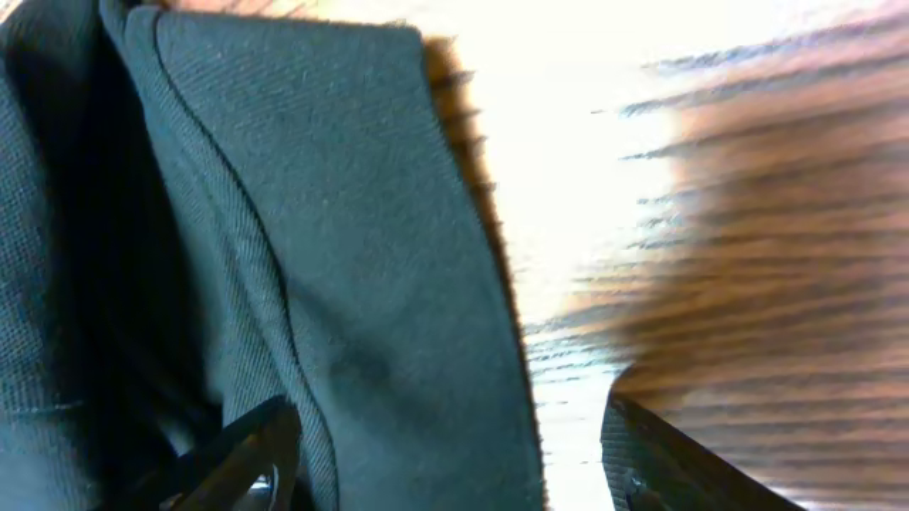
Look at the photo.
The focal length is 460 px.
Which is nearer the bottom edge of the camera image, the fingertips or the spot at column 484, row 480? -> the spot at column 484, row 480
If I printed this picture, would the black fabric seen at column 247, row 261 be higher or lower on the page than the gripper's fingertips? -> higher
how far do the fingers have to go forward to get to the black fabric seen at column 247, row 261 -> about 2.3 centimetres
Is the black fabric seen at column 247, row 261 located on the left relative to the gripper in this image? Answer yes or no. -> yes
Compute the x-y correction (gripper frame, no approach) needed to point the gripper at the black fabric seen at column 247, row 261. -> 4.7 centimetres to the left, 2.5 centimetres up
